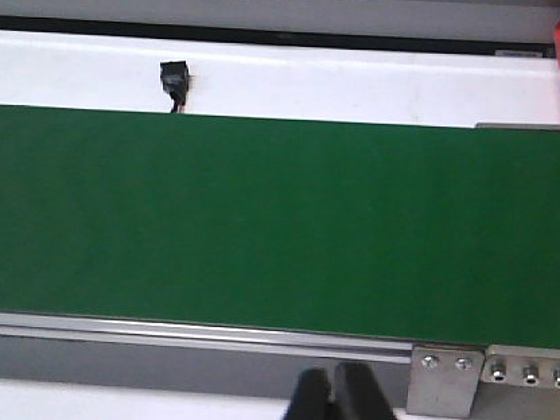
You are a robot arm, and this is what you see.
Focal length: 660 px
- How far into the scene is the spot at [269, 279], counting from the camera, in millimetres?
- 330 mm
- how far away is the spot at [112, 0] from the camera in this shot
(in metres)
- 0.588 m
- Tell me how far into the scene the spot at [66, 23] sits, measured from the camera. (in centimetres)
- 61.6 cm
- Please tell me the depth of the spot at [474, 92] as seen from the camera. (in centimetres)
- 51.8 cm
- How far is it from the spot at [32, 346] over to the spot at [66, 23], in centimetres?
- 36.0 cm
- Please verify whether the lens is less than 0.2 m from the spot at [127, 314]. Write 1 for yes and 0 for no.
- 0
